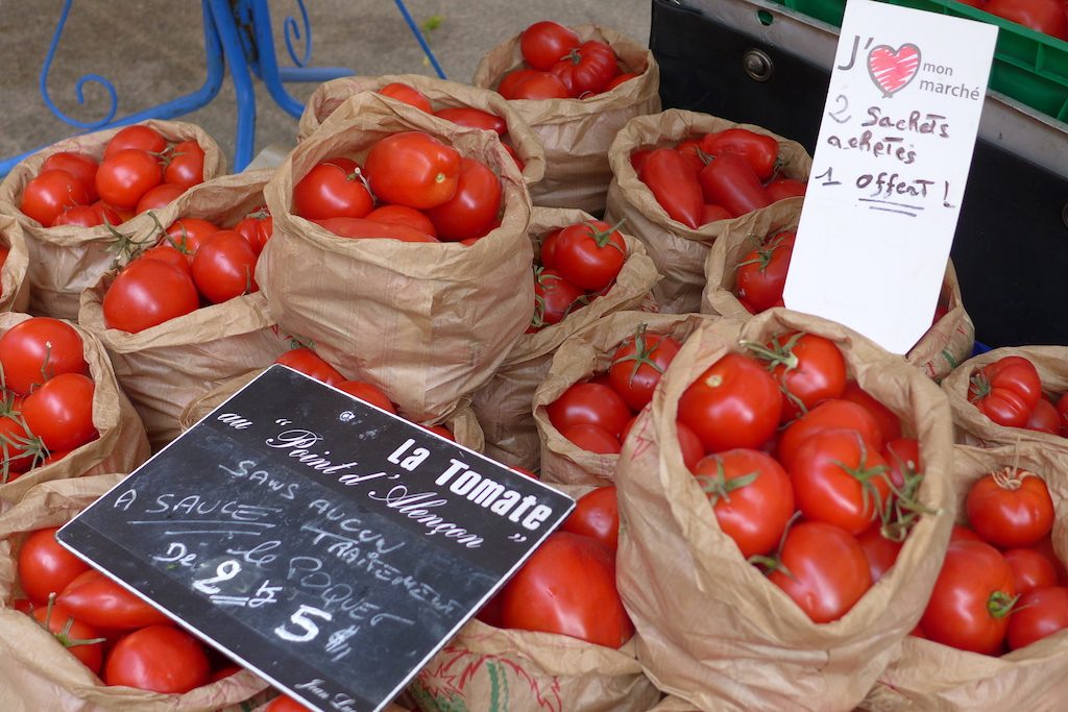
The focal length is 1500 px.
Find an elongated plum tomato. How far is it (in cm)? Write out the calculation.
Position in the image: (148, 296)
Edge pixels: (103, 309), (192, 283)
Apparent span = sqrt((192 - 103)^2 + (309 - 283)^2) = 93 px
Physical span ≈ 8.1 cm
Depth = focal length * physical span / apparent span = 1500 * 8.1 / 93 = 130.6 cm
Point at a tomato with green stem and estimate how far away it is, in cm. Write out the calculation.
Position in the image: (971, 598)
Edge pixels: (964, 649), (979, 541)
Apparent span = sqrt((979 - 964)^2 + (649 - 541)^2) = 109 px
Physical span ≈ 7.4 cm
Depth = focal length * physical span / apparent span = 1500 * 7.4 / 109 = 101.8 cm
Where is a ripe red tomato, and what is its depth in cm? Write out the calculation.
Position in the image: (568, 592)
Edge pixels: (513, 577), (629, 617)
Apparent span = sqrt((629 - 513)^2 + (617 - 577)^2) = 123 px
Physical span ≈ 8.6 cm
Depth = focal length * physical span / apparent span = 1500 * 8.6 / 123 = 104.9 cm
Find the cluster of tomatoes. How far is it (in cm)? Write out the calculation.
Position in the image: (802, 469)
Edge pixels: (743, 345), (866, 590)
Apparent span = sqrt((866 - 743)^2 + (590 - 345)^2) = 274 px
Physical span ≈ 17.5 cm
Depth = focal length * physical span / apparent span = 1500 * 17.5 / 274 = 95.8 cm
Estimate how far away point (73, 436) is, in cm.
125.3
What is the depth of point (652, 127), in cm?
157.9
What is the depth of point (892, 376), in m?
0.997
